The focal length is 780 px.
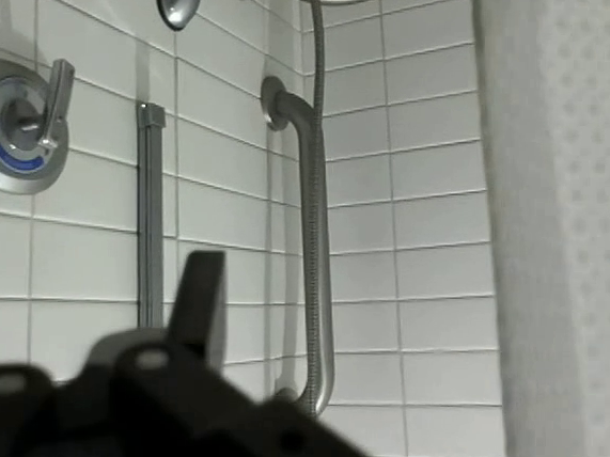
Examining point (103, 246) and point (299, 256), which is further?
point (299, 256)

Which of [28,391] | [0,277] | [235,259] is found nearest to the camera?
[28,391]

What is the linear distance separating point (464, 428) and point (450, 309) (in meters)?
0.160

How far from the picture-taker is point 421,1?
1.165m

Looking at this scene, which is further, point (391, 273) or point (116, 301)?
point (391, 273)

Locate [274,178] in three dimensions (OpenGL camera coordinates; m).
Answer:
(-0.045, 0.072, -1.127)

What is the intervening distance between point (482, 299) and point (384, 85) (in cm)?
34.9

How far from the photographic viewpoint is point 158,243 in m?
0.859

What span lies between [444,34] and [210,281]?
1068 mm

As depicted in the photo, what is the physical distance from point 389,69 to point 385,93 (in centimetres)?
3.7

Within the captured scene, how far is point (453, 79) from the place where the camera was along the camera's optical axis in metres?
1.126

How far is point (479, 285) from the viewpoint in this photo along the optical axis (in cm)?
107.3

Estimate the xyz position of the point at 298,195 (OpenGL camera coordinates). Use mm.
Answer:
(-10, 50, -1183)

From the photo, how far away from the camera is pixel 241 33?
1.095 metres

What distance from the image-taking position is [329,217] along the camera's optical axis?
117.9cm

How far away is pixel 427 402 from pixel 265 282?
27.8cm

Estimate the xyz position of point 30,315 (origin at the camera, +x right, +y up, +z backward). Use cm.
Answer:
(-24.4, -7.7, -69.5)

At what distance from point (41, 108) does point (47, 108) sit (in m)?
0.015

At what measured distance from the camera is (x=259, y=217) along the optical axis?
42.41 inches

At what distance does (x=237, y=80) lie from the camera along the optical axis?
1.068m

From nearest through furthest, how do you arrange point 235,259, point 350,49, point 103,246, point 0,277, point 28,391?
1. point 28,391
2. point 0,277
3. point 103,246
4. point 235,259
5. point 350,49

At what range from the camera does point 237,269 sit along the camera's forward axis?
3.324ft
